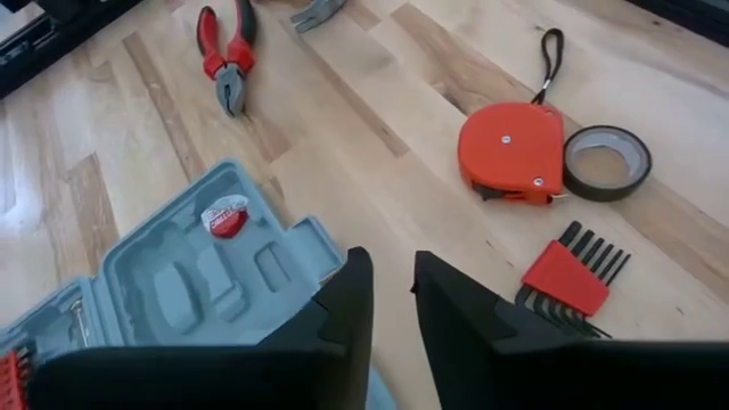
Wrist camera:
Question: where's the dark tape roll relative to the fingertips? xyz in cm, axes x right, y up, z forward
Answer: 13.2, 5.7, 10.0

